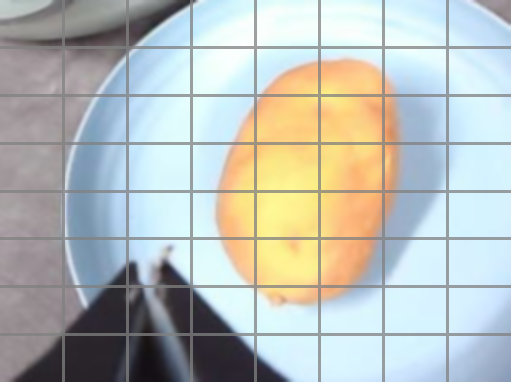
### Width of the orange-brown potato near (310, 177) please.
0.060 m

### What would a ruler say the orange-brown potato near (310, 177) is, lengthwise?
0.088 m

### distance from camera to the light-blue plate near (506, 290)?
0.289 m

